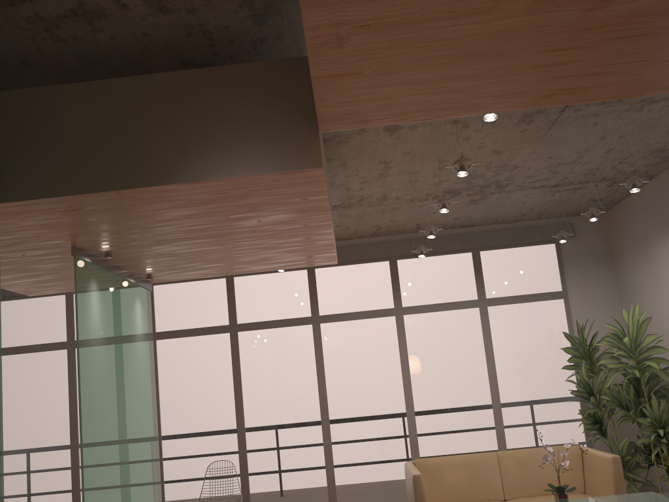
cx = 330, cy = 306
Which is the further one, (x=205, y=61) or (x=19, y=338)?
(x=19, y=338)

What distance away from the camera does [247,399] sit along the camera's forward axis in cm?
697

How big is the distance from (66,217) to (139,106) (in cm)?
73

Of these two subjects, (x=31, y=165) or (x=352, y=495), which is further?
(x=352, y=495)

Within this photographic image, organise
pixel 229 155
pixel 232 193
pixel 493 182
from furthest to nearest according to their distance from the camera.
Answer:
pixel 493 182
pixel 232 193
pixel 229 155

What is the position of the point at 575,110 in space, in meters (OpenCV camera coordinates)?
(1.77, -1.42, 4.15)

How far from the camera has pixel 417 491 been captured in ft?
16.2

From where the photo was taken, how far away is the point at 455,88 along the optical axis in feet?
8.02

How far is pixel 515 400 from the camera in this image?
6.83 meters

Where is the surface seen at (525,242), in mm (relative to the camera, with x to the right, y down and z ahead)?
(2383, -791, 7034)

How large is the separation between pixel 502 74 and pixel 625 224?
5.00m

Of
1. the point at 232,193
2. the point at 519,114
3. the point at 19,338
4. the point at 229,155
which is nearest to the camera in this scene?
the point at 229,155

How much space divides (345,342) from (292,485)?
5.93ft

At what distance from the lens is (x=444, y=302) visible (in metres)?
7.02

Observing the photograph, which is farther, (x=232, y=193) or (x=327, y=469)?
(x=327, y=469)

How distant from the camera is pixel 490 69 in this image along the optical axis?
2319 mm

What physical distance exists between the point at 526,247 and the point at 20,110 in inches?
228

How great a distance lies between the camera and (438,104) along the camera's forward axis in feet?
8.45

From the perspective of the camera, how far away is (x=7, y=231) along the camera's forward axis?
3.18m

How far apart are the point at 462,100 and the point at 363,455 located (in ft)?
16.5

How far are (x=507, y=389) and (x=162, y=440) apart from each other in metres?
4.18

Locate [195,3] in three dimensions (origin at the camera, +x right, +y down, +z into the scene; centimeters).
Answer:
(-62, -140, 265)

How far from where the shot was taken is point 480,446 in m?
6.77
